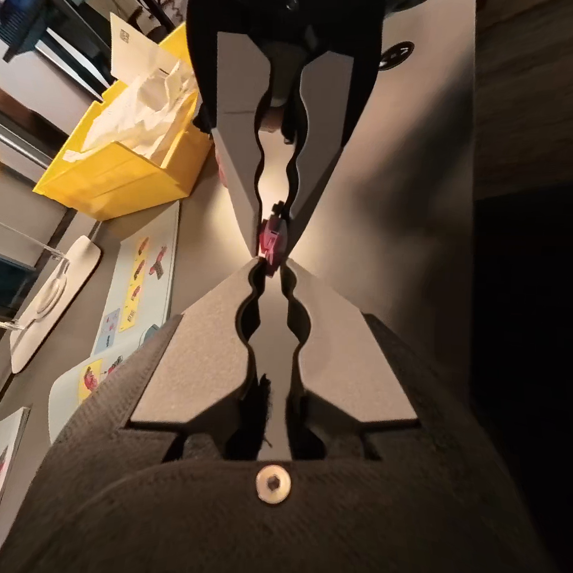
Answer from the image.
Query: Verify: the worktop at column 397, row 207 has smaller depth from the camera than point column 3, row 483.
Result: Yes
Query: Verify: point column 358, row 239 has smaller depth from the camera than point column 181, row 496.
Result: No
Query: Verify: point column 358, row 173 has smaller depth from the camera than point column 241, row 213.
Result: No
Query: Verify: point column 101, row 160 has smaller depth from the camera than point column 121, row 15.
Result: Yes
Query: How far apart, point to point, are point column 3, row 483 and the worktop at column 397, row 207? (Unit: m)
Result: 0.486 metres
